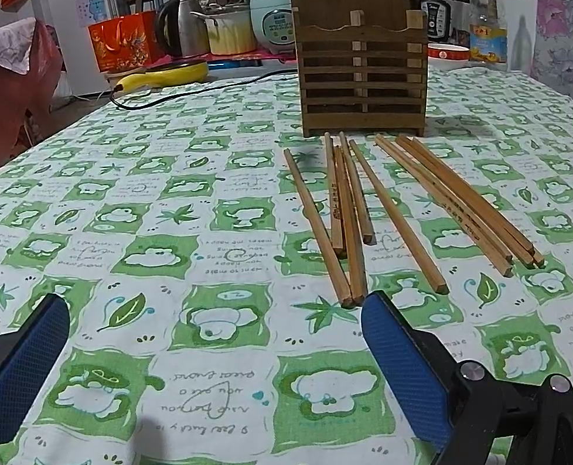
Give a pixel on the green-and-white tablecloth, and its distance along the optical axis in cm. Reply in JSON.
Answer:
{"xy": [193, 218], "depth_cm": 24.0}

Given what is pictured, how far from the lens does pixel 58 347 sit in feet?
0.299

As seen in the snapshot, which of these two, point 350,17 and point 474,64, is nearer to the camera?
point 350,17

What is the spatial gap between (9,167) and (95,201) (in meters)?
0.214

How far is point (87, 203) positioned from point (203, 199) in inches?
3.88

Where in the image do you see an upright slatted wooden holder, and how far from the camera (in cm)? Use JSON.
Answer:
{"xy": [362, 72], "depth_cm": 34.4}

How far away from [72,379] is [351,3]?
0.433 metres

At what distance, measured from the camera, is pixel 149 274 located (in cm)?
18.9

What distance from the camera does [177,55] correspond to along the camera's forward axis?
1.064 meters

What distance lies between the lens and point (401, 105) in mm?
367

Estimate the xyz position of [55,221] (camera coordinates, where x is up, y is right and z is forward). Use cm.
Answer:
(0.5, -17.5, 23.5)

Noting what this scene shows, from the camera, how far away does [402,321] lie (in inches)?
3.89

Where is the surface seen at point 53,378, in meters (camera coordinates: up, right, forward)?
(-0.067, -0.097, 0.124)

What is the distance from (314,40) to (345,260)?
0.788 ft

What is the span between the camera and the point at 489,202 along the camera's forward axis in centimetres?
25.1

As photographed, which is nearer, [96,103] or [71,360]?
[71,360]

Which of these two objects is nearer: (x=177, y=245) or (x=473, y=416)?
(x=473, y=416)

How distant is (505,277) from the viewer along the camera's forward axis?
0.183 meters

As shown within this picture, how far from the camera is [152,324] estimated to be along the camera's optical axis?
15.9 centimetres
